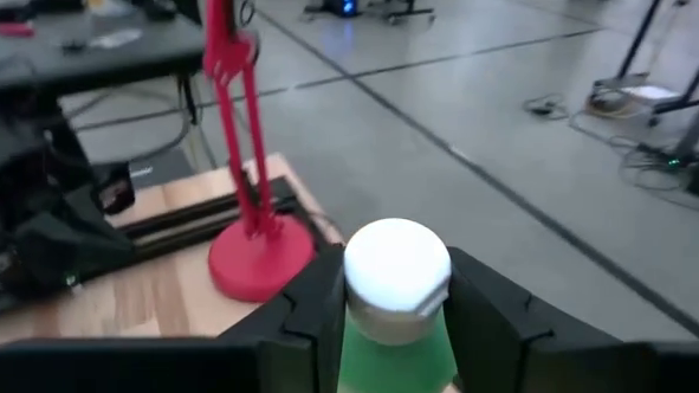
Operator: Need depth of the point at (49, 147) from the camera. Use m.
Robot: Approximately 0.342 m.
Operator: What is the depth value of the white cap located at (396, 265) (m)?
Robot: Close to 0.094 m.
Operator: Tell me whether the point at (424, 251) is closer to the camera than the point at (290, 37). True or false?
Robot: True
